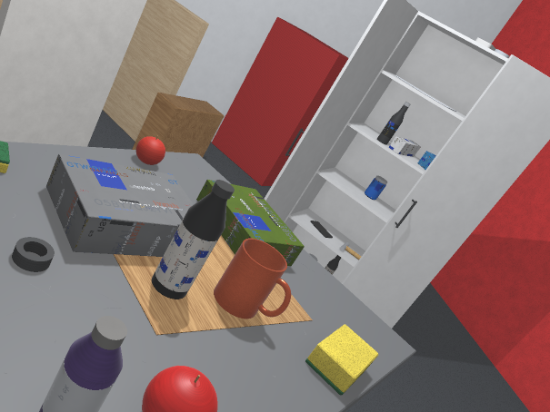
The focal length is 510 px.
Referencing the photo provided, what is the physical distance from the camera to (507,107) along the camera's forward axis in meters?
2.221

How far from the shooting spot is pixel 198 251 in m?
0.725

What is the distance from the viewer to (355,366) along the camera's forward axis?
0.795 meters

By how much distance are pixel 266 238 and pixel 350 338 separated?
24.2cm

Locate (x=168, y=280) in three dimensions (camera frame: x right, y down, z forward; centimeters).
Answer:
(-15.9, 11.2, 74.4)

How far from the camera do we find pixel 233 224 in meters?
0.987

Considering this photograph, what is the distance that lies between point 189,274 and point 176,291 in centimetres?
3.6

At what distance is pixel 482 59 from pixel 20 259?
2.566 m

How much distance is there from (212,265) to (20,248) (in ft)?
1.121

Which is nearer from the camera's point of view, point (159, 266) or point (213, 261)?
point (159, 266)

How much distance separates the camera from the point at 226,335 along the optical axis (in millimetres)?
758

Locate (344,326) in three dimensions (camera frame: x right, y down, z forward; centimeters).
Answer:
(11.7, 20.6, 88.1)

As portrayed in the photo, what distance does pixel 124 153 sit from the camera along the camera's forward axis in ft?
3.594

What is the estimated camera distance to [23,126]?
6.794ft

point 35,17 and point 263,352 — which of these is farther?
point 35,17

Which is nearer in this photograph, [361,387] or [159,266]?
[159,266]

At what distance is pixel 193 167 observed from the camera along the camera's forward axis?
4.042 ft
